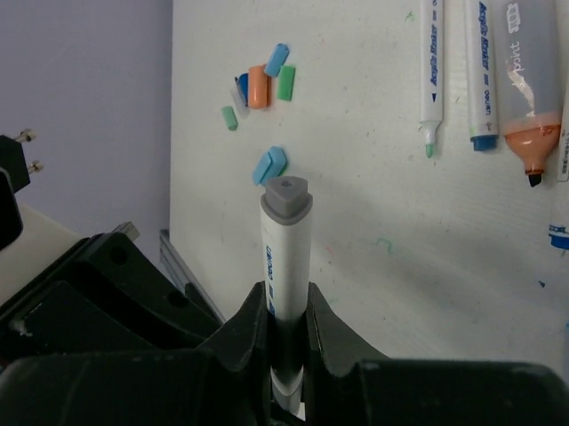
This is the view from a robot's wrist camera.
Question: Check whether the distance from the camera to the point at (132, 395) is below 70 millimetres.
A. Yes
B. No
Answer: A

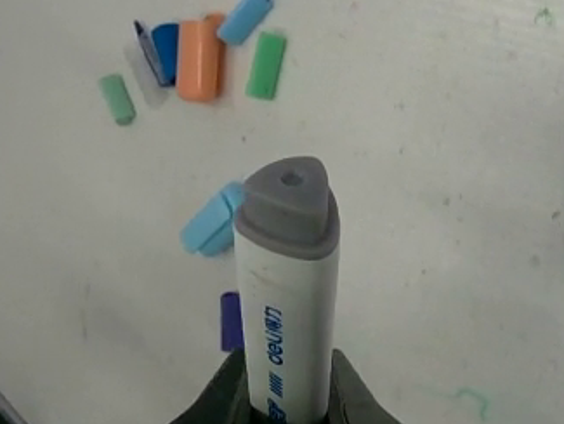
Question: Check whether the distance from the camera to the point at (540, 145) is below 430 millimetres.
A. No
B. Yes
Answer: B

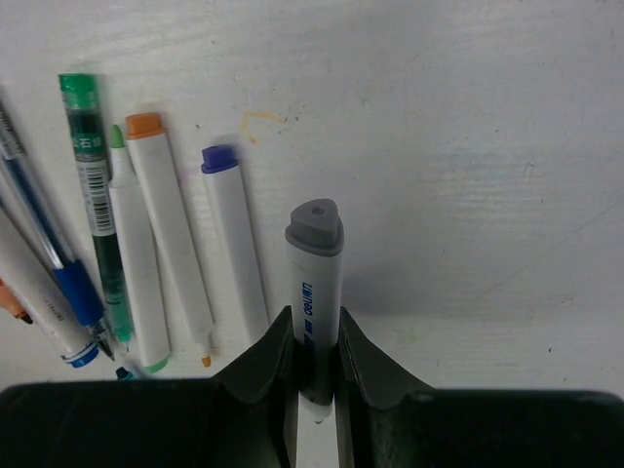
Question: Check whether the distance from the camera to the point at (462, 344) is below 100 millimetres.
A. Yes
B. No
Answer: B

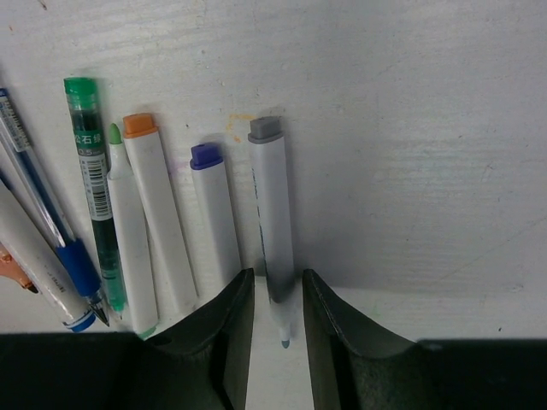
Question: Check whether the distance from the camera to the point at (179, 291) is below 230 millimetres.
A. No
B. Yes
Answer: B

